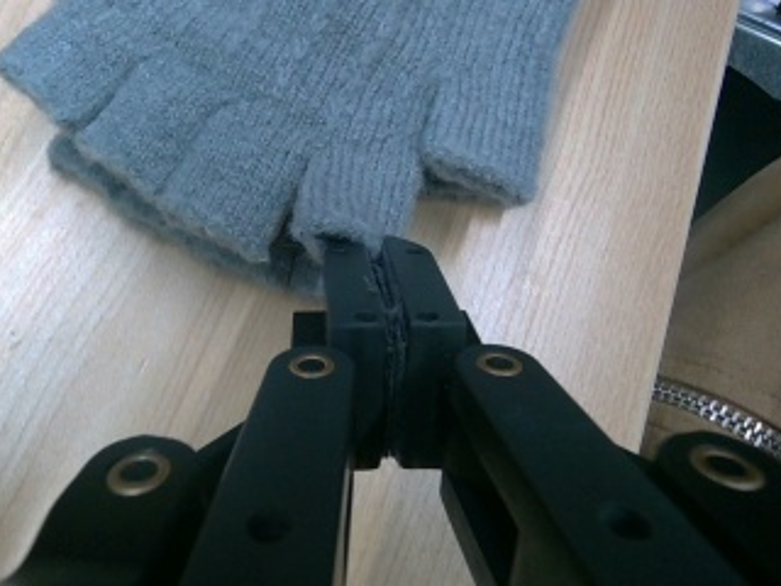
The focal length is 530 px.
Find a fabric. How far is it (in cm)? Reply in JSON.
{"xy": [262, 115], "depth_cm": 13.6}
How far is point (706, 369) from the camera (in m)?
0.148
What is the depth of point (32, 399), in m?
0.123
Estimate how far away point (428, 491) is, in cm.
12.7
